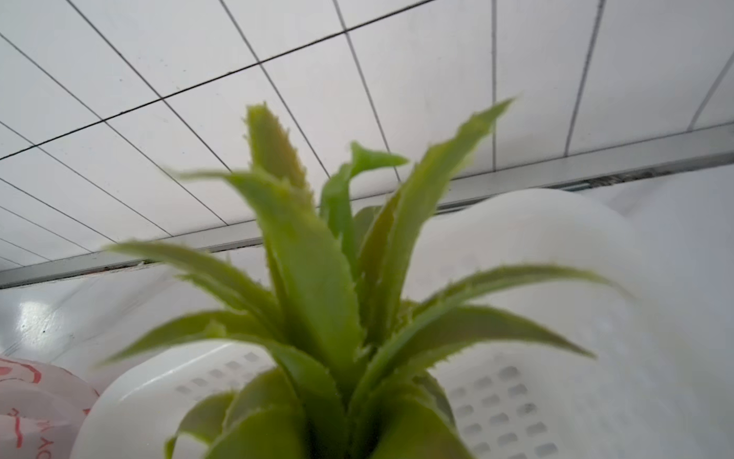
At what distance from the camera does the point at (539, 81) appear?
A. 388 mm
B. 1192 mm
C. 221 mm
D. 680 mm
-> C
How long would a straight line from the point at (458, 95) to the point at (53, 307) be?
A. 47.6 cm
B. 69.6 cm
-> A
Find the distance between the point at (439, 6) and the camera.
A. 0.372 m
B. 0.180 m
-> B
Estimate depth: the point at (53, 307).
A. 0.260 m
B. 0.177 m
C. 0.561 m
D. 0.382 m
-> D
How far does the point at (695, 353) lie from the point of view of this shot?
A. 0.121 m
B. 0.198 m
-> A
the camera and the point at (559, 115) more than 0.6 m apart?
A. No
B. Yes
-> A
